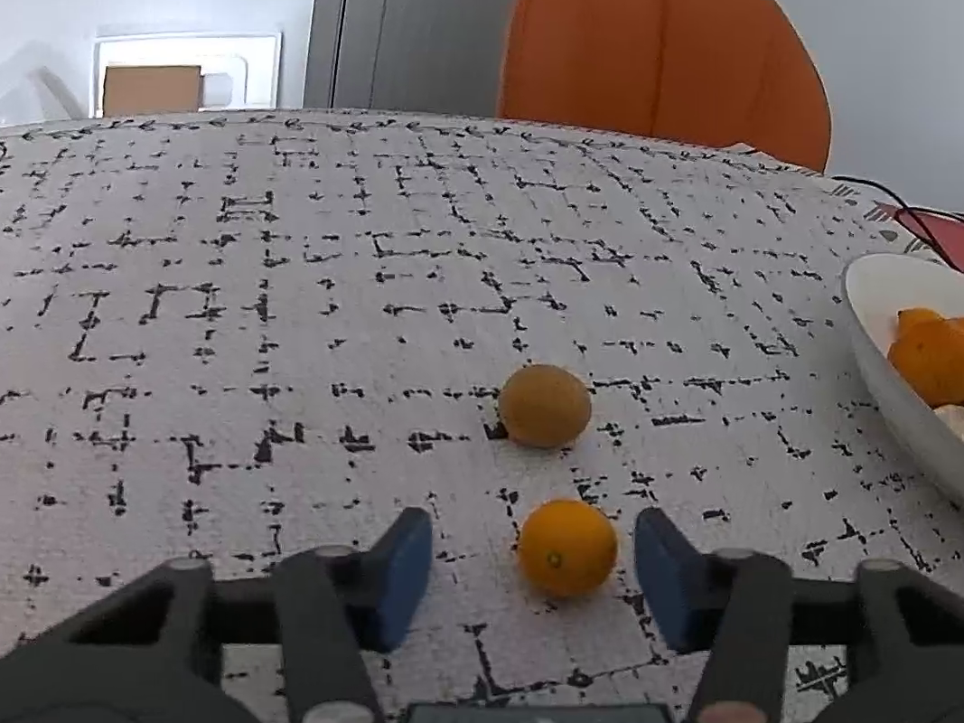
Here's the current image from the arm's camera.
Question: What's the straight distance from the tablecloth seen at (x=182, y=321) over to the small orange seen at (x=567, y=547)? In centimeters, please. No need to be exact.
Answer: About 15 cm.

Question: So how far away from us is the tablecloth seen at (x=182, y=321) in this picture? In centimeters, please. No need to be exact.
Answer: About 21 cm from the camera.

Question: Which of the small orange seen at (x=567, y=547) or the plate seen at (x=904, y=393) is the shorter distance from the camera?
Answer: Looks like the small orange.

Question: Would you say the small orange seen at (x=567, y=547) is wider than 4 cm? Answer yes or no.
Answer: No

